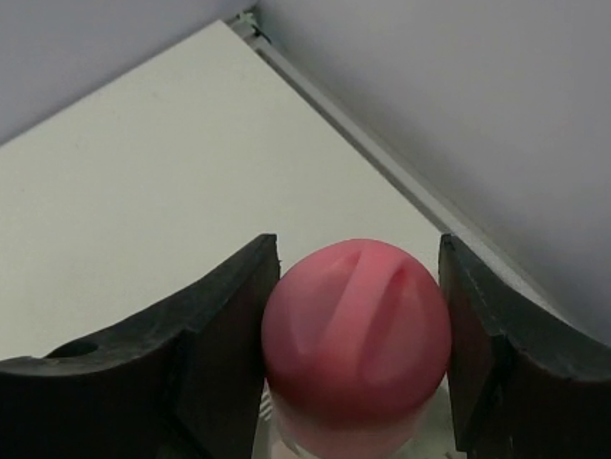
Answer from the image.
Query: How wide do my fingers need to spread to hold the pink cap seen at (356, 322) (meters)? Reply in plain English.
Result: Edge to edge, the pink cap seen at (356, 322) spans 0.038m.
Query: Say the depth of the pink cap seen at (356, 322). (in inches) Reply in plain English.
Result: Measured from the camera, the pink cap seen at (356, 322) is 4.3in away.
